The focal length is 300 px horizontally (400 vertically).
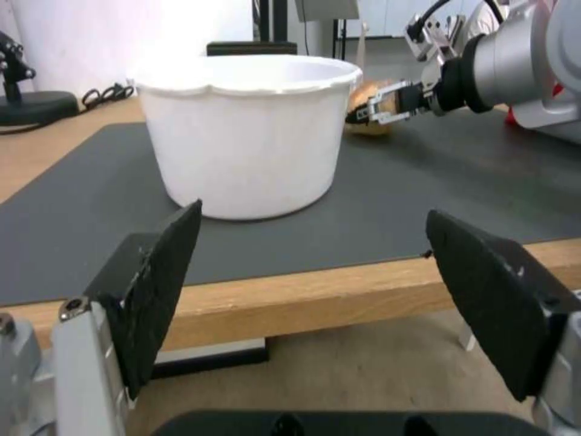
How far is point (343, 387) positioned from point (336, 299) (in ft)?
3.115

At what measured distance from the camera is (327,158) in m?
0.281

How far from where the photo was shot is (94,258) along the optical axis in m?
0.230

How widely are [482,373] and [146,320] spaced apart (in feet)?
4.403

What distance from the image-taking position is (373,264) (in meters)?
0.234

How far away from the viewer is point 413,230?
26.5 centimetres

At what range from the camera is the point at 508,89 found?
303mm

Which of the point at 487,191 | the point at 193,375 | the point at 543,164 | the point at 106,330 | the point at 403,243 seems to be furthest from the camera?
the point at 193,375

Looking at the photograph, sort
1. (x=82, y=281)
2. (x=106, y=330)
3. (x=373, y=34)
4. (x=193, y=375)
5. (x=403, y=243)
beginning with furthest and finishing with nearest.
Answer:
1. (x=373, y=34)
2. (x=193, y=375)
3. (x=403, y=243)
4. (x=82, y=281)
5. (x=106, y=330)

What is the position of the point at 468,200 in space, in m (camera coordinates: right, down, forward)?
(0.187, -0.014, 0.306)

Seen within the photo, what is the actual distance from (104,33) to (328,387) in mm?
1042

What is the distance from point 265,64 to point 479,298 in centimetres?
36.8

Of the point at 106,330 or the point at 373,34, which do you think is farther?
the point at 373,34

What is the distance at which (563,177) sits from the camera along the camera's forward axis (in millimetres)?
353

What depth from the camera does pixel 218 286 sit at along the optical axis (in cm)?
21.6

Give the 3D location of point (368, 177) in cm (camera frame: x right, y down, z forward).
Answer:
(9.4, -3.7, 34.9)

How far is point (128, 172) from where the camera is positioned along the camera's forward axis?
352mm

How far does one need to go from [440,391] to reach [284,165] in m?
1.087

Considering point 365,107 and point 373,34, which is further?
point 373,34

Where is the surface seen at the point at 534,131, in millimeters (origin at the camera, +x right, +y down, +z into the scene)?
(416, -110, 494)

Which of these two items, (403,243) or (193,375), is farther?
(193,375)

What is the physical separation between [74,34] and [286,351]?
3.260ft

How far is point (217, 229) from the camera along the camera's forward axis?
0.263 meters
